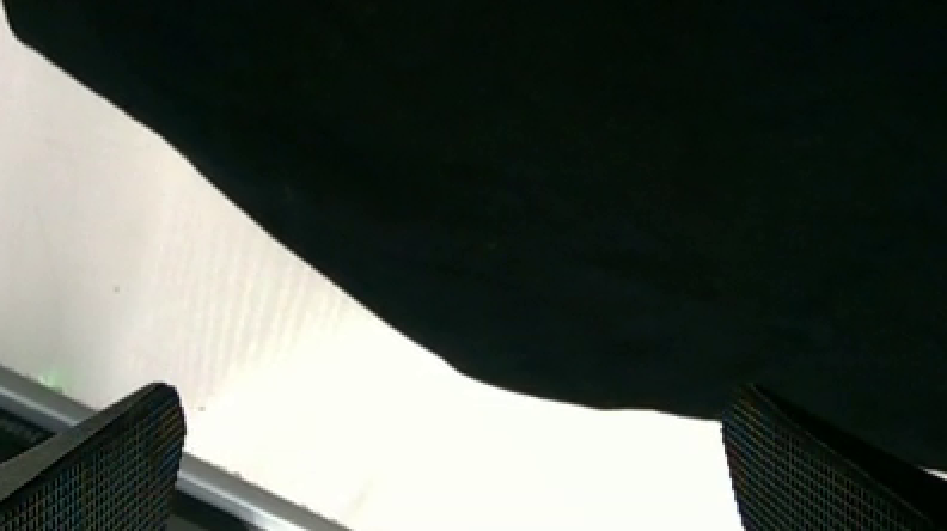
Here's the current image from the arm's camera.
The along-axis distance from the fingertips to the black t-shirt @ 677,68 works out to 9.3 centimetres.
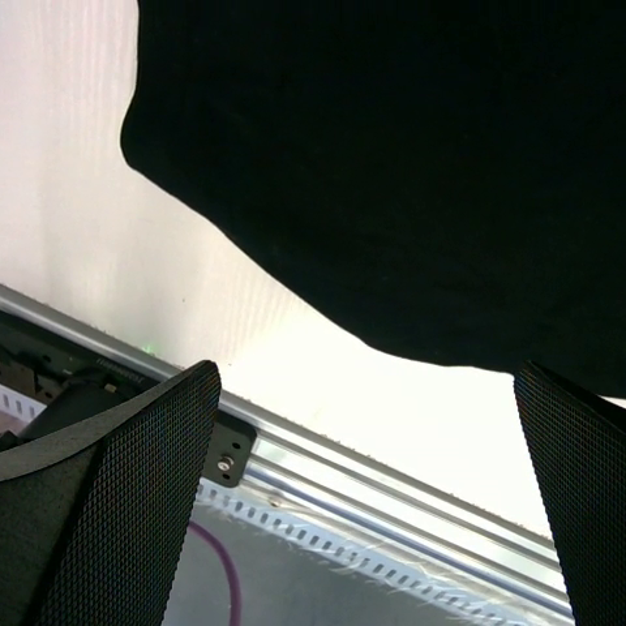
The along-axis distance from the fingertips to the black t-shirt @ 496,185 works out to 9.4 centimetres.
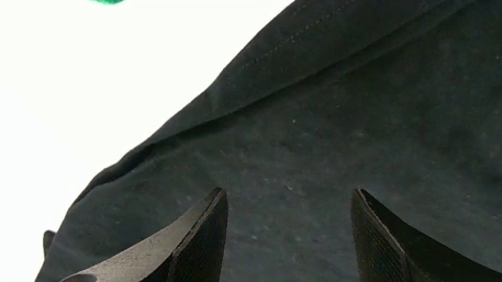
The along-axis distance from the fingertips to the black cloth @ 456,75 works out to 3.6 centimetres.
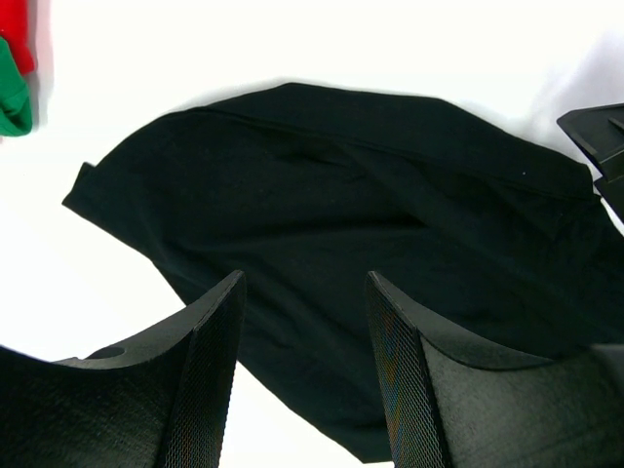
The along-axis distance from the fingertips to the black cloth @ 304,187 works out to 15.2 centimetres.
